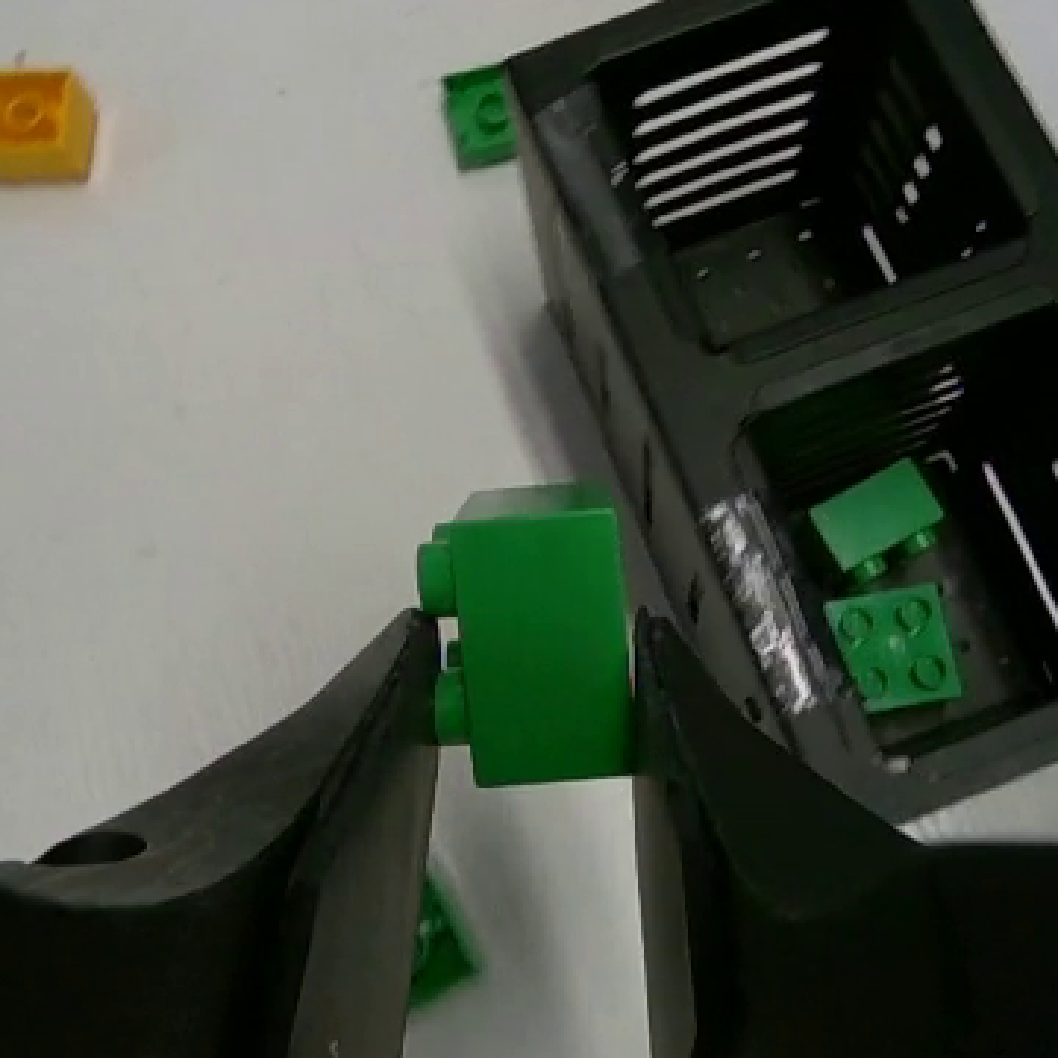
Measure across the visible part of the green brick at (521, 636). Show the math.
Actual size: about 2.1 cm
Endpoints: (450, 643), (628, 626)
Apparent size = sqrt((628 - 450)^2 + (643 - 626)^2) = 179 px
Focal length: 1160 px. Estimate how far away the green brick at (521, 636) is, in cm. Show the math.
Distance from the camera = focal length * actual size / apparent size = 1160 * 2.1 / 179 = 13.6 cm
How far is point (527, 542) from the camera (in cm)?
13.5
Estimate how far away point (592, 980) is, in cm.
33.4
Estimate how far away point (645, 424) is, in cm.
25.2
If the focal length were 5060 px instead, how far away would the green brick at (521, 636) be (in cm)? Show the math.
Distance from the camera = focal length * actual size / apparent size = 5060 * 2.1 / 179 = 59.4 cm
